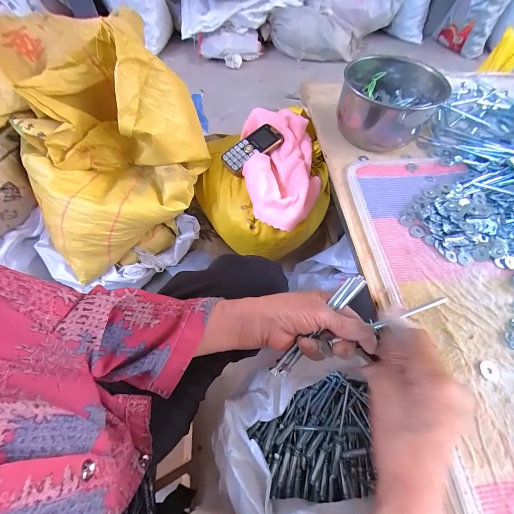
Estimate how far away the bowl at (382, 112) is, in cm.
44.6
